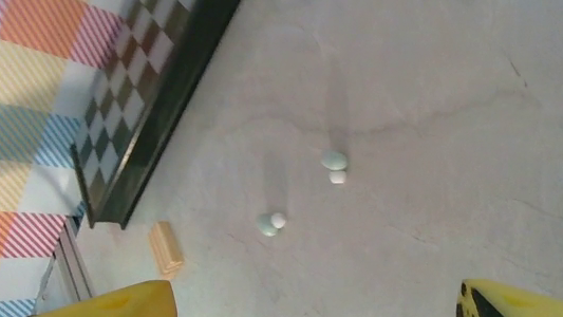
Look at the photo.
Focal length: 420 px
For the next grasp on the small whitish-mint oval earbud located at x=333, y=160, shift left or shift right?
right

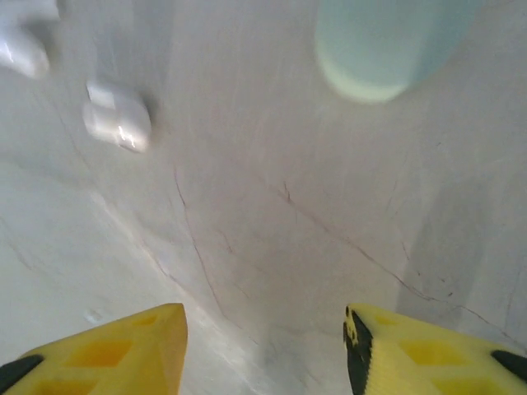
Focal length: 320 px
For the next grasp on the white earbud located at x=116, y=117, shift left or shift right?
left

